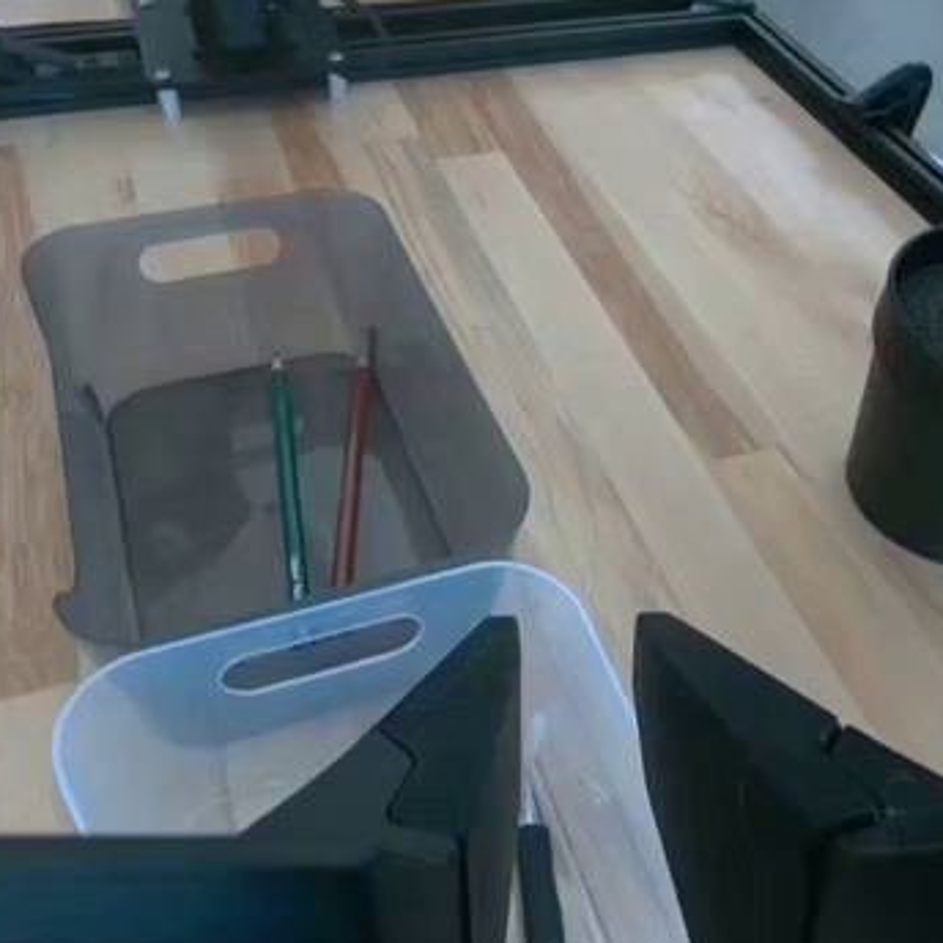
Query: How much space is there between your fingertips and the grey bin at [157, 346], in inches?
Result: 13.0in
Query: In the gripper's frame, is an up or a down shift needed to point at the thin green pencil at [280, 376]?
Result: Down
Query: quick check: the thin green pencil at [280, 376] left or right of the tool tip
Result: Left
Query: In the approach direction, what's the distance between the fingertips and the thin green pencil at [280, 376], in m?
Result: 0.306m
